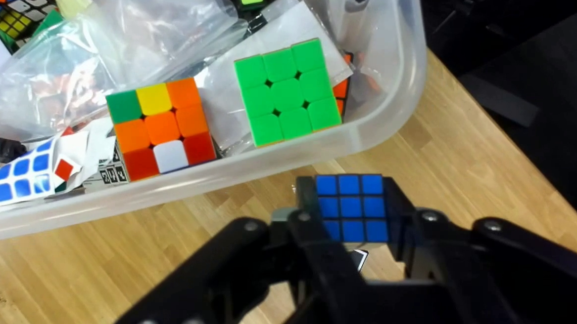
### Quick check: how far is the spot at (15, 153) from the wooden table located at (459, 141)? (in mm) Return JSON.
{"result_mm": 478}

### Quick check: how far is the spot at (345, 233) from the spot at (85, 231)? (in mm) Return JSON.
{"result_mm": 439}

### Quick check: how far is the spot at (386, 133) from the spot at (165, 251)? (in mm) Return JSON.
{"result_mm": 376}

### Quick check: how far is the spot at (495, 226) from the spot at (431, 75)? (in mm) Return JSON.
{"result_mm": 374}

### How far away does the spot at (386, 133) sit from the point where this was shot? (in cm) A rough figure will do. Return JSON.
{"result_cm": 18}

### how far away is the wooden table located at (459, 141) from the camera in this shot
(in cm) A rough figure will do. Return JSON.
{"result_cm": 45}

